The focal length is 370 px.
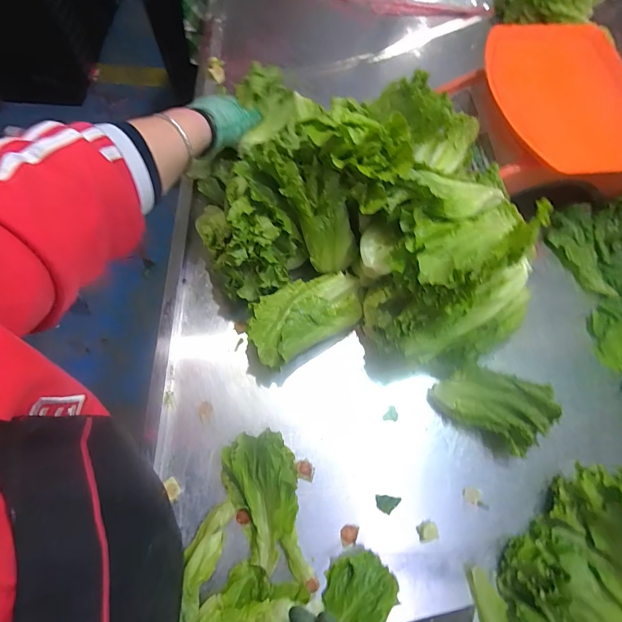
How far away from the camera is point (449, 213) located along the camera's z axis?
0.455 m

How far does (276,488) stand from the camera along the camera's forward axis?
41.2 cm

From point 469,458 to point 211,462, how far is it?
12.67 inches

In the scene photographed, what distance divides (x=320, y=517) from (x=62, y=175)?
42.7 centimetres

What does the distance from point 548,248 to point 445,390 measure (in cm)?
31.7

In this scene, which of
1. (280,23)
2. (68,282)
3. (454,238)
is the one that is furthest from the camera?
(280,23)

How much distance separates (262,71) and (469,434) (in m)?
0.604

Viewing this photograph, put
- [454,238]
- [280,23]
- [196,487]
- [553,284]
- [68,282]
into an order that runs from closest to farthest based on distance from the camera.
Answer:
[68,282]
[454,238]
[196,487]
[553,284]
[280,23]

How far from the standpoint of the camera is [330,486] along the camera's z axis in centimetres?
44.8

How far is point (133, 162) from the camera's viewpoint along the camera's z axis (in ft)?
1.184

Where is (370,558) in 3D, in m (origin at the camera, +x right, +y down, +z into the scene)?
(0.065, 0.270, 0.404)

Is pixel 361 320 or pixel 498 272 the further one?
pixel 361 320

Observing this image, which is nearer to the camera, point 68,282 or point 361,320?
point 68,282

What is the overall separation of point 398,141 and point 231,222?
20.0 cm

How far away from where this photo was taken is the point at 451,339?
43.3 cm

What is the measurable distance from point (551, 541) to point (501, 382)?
178 mm

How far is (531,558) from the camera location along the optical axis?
0.388 metres

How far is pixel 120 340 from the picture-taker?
131.0 centimetres

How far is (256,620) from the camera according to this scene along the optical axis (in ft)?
1.222

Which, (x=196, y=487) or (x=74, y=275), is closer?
(x=74, y=275)

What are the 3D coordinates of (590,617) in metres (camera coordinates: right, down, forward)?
(0.284, 0.312, 0.380)

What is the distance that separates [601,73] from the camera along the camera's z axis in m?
0.610

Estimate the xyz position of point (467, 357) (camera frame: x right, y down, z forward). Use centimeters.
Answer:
(19.5, 5.8, 46.9)
